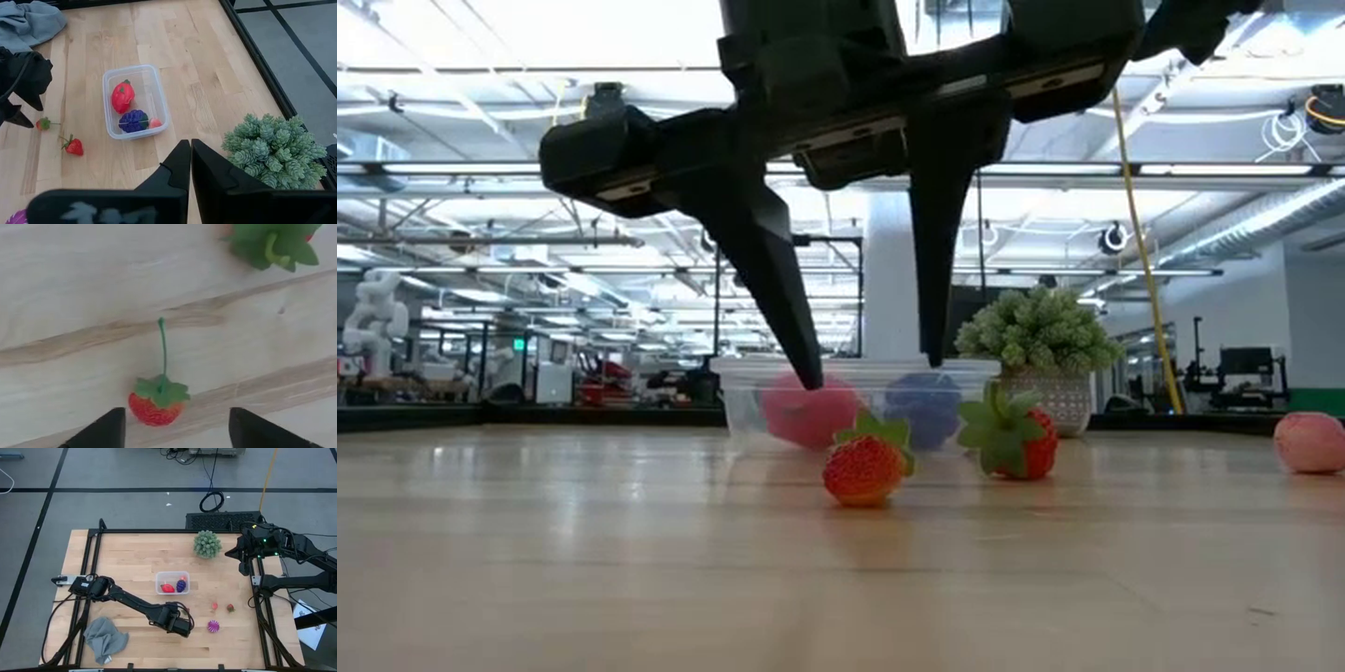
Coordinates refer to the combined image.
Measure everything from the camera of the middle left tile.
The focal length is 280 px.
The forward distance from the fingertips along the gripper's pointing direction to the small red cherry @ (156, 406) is 2 cm.
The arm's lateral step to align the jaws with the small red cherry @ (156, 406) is 1 cm left.
